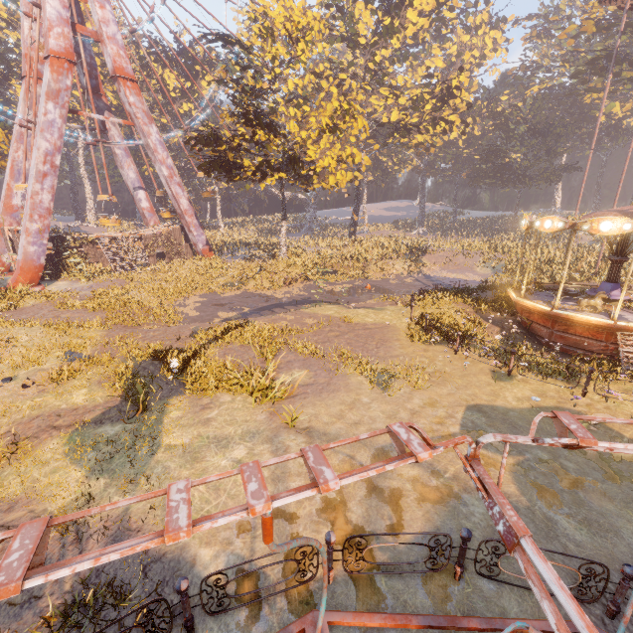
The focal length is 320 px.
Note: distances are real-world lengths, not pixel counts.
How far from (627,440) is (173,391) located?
12.3m

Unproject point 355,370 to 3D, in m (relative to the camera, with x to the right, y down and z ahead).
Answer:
(1.35, 1.87, 11.09)

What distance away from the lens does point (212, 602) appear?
4588 mm

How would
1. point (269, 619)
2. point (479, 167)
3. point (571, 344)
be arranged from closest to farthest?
point (269, 619), point (571, 344), point (479, 167)

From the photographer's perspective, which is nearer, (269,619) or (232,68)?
(269,619)

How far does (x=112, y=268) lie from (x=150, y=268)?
9.24ft

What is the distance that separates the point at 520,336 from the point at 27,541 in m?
17.2

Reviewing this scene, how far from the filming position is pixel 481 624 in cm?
365

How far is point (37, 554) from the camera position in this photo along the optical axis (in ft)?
3.85

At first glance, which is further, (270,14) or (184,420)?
(270,14)

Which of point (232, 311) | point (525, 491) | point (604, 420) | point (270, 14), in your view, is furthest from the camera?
point (270, 14)

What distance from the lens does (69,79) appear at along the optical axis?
22647 mm

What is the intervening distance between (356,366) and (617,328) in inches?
401

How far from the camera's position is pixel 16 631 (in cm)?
385

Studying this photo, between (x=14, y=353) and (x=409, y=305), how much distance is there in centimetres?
1784

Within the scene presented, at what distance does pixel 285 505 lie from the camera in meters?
6.11

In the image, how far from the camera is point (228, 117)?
26.9 m

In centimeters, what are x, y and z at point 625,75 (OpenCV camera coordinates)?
(3549, -2774, 3665)

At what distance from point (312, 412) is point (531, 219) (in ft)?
44.3

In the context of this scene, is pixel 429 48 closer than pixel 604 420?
No

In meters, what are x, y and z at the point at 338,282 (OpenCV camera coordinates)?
(1.85, -2.88, 27.15)

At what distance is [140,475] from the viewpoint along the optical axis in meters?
6.53

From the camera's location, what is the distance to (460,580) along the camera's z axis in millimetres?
4908
